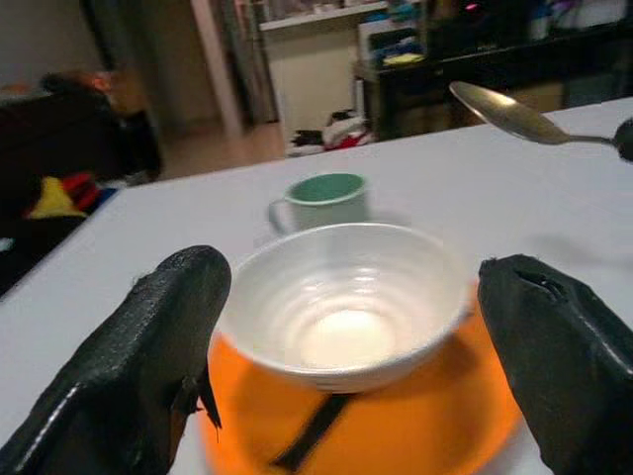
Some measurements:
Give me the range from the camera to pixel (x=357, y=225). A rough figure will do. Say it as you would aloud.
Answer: Three hundred twenty-three millimetres.
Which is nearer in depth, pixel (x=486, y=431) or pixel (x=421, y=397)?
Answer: Pixel (x=486, y=431).
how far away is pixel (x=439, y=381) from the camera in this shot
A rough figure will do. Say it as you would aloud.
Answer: Two hundred forty-nine millimetres.
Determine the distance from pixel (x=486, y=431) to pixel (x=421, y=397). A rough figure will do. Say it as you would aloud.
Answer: Forty-two millimetres.
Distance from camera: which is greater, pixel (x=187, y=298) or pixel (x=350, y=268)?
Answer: Pixel (x=350, y=268).
